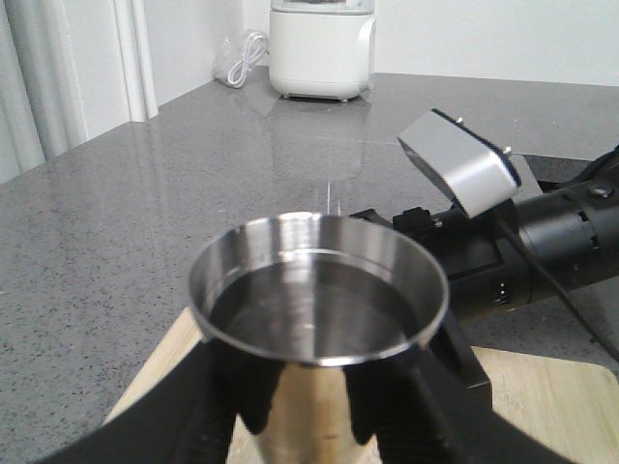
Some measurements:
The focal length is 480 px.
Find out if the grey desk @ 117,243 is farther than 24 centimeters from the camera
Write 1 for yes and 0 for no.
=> 1
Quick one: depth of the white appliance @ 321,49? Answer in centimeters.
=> ~90.5 centimeters.
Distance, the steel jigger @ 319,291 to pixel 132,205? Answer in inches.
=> ~17.9 inches.
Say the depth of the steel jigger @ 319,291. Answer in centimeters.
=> ~10.9 centimeters.
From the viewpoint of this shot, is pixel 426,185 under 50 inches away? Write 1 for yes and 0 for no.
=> 1
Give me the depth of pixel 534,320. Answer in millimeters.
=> ~364 millimeters.
